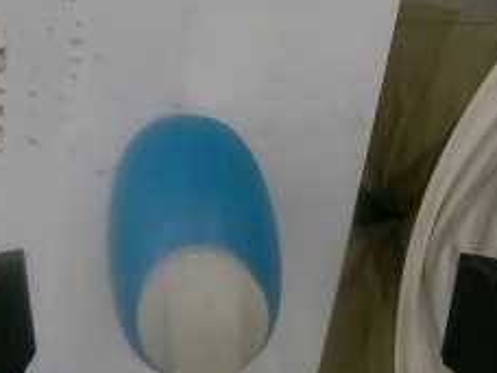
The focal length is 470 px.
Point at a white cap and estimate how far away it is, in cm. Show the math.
Position in the image: (203, 313)
Edge pixels: (155, 365), (251, 276)
Apparent span = √((251 − 155)² + (365 − 276)²) = 131 px
Actual span ≈ 3.4 cm
Depth = focal length × actual span ÷ apparent span = 470 × 3.4 ÷ 131 = 12.2 cm
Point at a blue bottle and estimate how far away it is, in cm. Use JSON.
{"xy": [195, 241], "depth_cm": 13.1}
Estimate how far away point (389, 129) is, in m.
0.419
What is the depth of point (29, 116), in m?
0.289
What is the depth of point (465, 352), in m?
0.090
